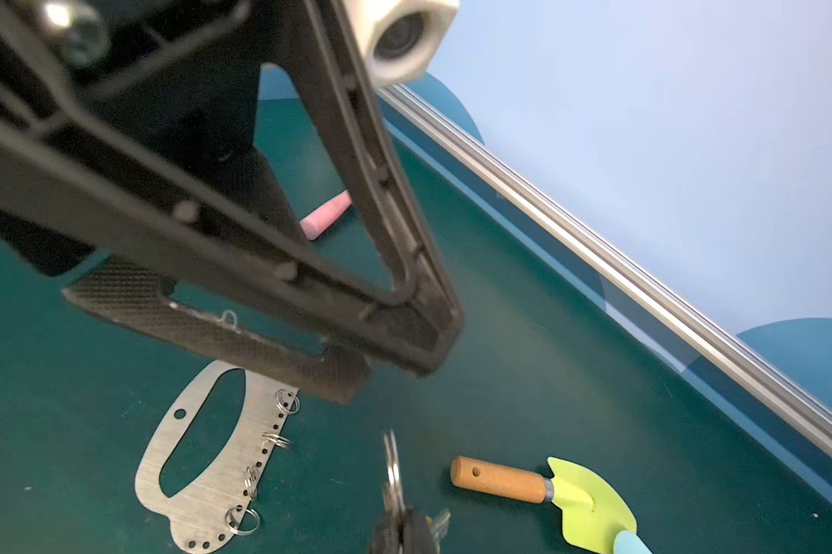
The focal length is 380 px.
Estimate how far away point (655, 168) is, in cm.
47.5
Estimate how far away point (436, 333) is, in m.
0.073
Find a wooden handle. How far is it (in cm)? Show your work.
Position in the image: (473, 474)
Edge pixels: (450, 469), (546, 490)
Apparent size = sqrt((546 - 450)^2 + (490 - 469)^2) = 98 px
Physical size ≈ 8.6 cm
Distance = focal length * physical size / apparent size = 380 * 8.6 / 98 = 33.3 cm
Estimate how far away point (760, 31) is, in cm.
37.4
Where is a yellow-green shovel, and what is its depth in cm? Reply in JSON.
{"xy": [598, 516], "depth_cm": 33.5}
